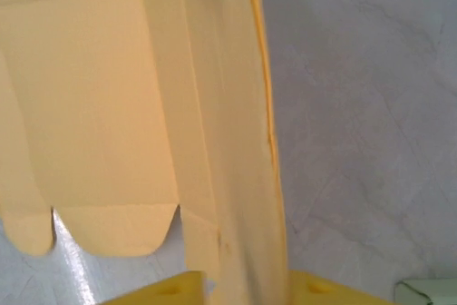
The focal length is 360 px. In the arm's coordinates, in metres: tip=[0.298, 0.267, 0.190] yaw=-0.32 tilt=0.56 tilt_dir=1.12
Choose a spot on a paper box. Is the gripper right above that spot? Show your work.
Paper box: at (79, 100)
Where the gripper would land: (224, 226)
Gap right in the image ≈ -0.103 m
Gap up in the image ≈ 0.091 m
Image right, in the arm's axes = (cos(yaw), sin(yaw)) = (cos(-0.32), sin(-0.32)) = (0.949, -0.315)
Image up, in the arm's axes = (-sin(yaw), cos(yaw)) = (0.315, 0.949)
Move = gap right · image right + gap up · image up = -0.103 · (0.949, -0.315) + 0.091 · (0.315, 0.949) = (-0.069, 0.119) m
Target = tip + move = (0.298, 0.267) + (-0.069, 0.119) = (0.229, 0.386) m
Distance to move = √((-0.069)² + 0.119²) = 0.138 m
Lined up (within 0.02 m)? 0.138 ≥ 0.02, so no
